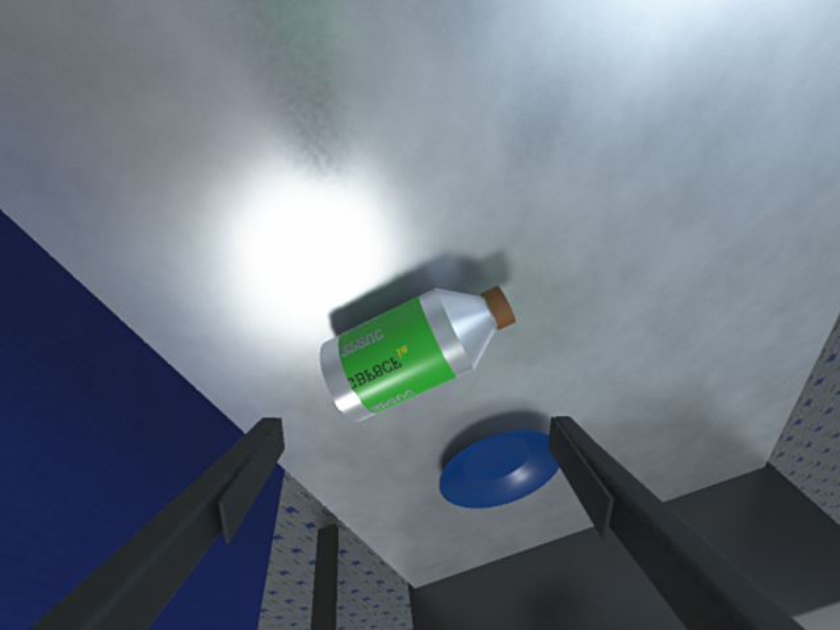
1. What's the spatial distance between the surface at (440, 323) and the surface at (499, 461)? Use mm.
~269 mm
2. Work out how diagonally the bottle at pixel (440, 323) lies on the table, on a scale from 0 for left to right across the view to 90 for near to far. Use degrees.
~25°
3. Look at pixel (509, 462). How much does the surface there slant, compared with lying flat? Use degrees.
~0°
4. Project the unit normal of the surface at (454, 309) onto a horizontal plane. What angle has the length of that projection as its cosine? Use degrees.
~21°
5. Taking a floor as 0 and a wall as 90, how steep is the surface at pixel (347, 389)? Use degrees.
~27°
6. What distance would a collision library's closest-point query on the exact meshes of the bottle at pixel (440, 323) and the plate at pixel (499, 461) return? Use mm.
~126 mm
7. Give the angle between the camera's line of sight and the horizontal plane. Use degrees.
~55°
